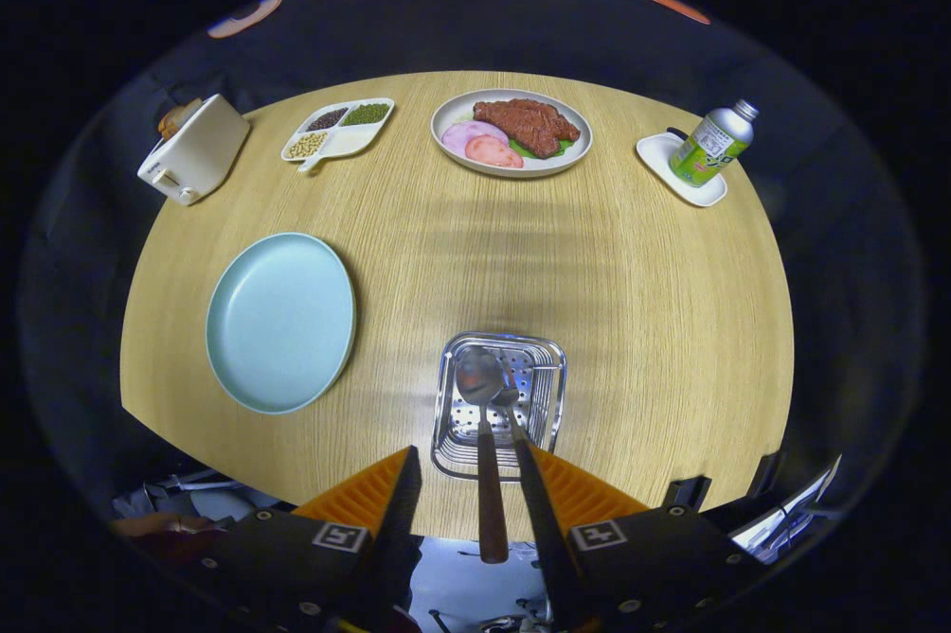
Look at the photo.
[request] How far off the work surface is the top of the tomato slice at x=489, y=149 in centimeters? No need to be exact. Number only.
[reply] 2
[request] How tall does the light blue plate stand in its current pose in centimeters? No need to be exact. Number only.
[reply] 2
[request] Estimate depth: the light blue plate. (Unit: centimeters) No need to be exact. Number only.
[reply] 28
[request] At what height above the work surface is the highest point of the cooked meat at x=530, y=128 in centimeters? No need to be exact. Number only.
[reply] 4
